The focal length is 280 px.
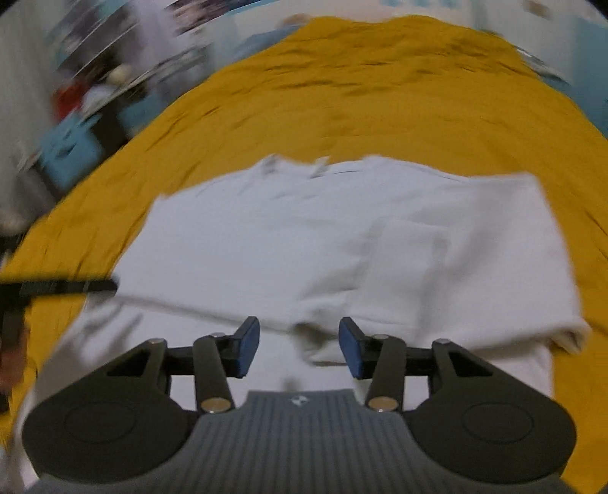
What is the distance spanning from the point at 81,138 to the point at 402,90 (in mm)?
1947

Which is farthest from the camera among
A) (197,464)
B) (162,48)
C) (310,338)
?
(162,48)

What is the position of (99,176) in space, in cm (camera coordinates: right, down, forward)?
(-64.8, -25.5, 71.0)

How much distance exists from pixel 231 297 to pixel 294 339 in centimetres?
8.8

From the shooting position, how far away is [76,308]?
13.14 inches

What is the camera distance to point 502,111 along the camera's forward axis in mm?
464

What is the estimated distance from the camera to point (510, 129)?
15.83 inches

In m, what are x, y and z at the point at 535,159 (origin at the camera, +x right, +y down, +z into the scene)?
(0.380, -0.157, 0.323)

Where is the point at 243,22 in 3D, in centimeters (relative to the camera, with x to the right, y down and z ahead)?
(-38.5, -154.3, 136.5)

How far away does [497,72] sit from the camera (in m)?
0.726

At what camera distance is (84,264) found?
42.0 cm

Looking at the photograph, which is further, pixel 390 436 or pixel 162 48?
pixel 162 48

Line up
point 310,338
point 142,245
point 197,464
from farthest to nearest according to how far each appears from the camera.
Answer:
1. point 142,245
2. point 310,338
3. point 197,464

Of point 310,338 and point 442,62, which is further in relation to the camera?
point 442,62

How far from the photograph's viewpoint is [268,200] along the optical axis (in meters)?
0.395

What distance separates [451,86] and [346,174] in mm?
545

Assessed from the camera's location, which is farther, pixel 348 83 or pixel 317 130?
pixel 348 83

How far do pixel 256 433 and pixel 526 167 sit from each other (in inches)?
18.61

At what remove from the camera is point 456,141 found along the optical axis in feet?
1.299

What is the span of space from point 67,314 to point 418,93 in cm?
88.2

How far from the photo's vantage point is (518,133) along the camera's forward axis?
38.8cm

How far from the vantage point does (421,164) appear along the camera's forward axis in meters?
0.370

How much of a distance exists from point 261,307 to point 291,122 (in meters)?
0.492
